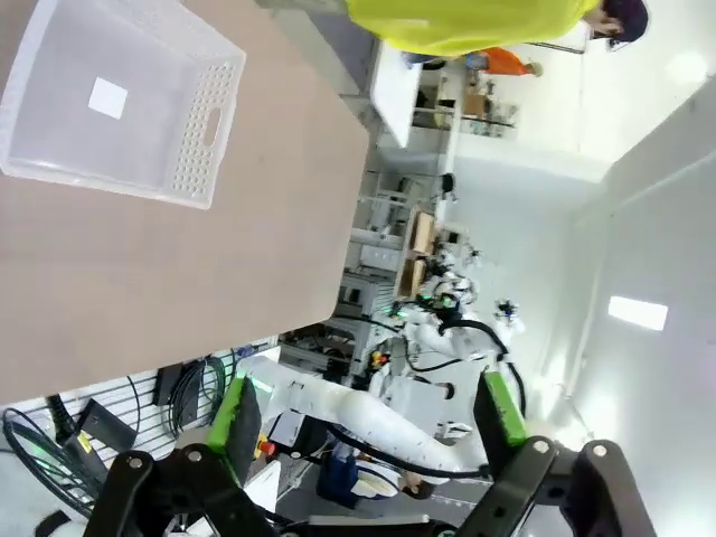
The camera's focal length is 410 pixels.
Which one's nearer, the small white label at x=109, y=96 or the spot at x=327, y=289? small white label at x=109, y=96
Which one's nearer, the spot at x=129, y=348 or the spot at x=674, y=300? spot at x=129, y=348
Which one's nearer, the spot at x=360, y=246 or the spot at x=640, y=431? spot at x=640, y=431
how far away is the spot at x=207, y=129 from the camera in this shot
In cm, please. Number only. 49.4
